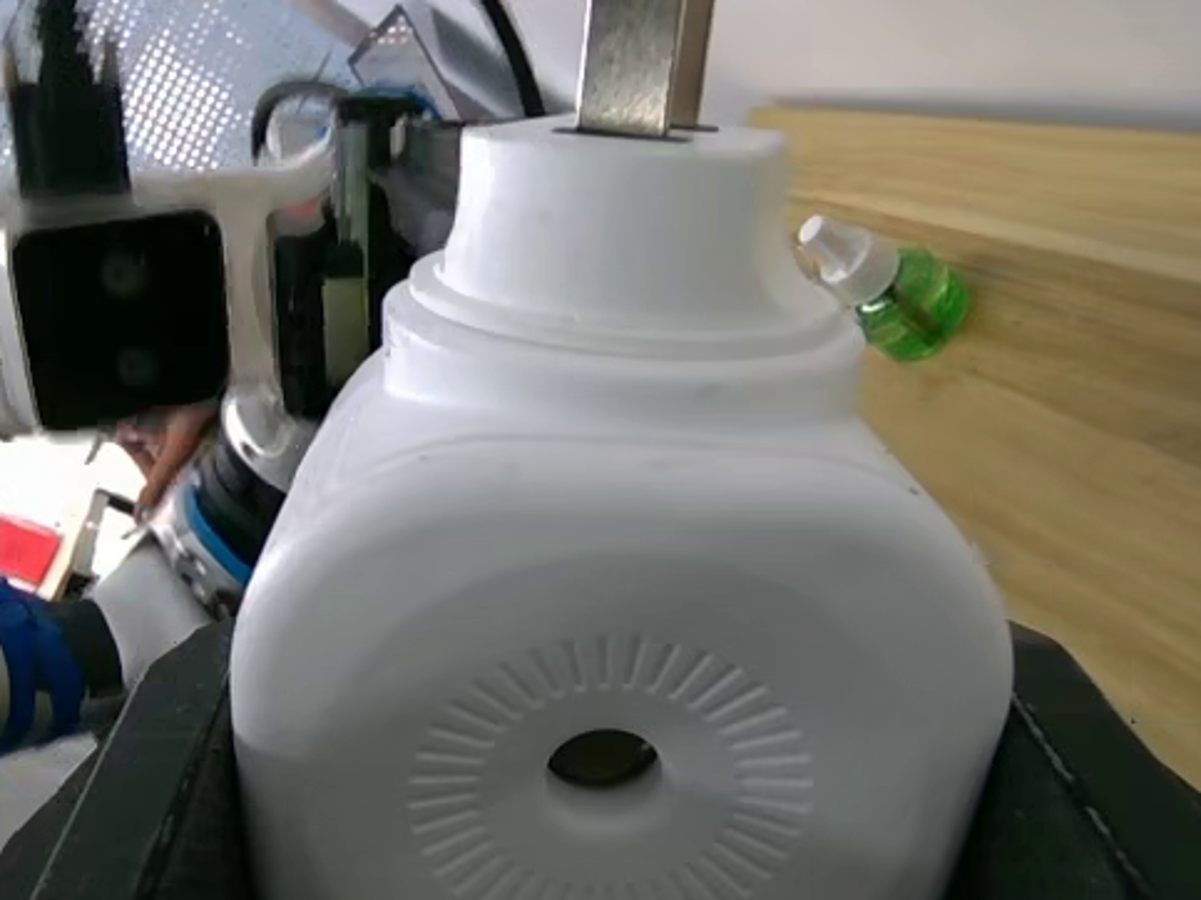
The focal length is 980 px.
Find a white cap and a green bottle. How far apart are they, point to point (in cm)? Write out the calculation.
White cap: at (856, 264), depth ≈ 41.4 cm
Green bottle: at (906, 299), depth ≈ 42.3 cm
Gap across the image ≈ 2.8 cm
Depth gap = 42.3 - 41.4 = 0.9 cm
Total distance = sqrt(gap across the image^2 + depth gap^2) = sqrt(2.8^2 + 0.9^2) = 2.9 cm
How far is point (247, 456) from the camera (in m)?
0.28
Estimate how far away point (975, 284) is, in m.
0.42
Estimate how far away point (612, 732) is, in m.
0.07
